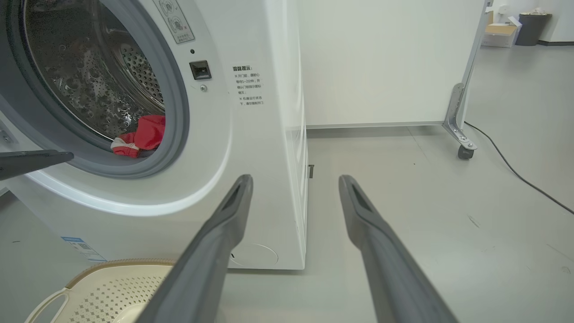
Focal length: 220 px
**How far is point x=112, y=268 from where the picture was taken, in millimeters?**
Approximately 409 millimeters.

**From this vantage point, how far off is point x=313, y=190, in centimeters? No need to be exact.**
It's 71 centimeters away.

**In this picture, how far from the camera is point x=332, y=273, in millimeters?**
Estimated at 492 millimeters.

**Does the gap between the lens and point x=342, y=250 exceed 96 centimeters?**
No

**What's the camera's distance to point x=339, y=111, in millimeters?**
The camera is 885 millimeters from point x=339, y=111.

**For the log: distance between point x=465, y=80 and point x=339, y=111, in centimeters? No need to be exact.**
~44 centimeters

